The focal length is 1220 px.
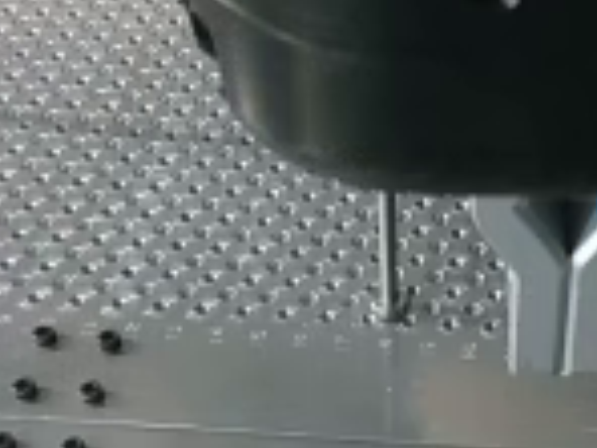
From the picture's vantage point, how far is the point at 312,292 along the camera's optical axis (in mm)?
603

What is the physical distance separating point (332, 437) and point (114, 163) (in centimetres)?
21.6

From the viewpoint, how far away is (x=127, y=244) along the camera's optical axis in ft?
2.085

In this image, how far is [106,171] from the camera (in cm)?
67.3

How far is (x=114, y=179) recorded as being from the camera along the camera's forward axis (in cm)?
66.9

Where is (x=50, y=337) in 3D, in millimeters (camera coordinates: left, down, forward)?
(115, 53, 594)

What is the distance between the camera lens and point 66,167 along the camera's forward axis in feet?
2.227

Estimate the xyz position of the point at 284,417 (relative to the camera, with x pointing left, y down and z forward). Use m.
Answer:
(0.006, 0.087, 0.554)

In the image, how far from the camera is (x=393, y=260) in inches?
22.34

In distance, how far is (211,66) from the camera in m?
0.731

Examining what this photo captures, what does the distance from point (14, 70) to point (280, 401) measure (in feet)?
0.946

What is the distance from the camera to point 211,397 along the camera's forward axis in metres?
0.564

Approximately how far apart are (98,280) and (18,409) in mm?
81

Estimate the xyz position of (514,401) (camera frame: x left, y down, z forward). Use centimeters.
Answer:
(-9.8, 8.1, 54.9)

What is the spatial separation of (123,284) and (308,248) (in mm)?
92

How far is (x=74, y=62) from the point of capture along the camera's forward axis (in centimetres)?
73.9
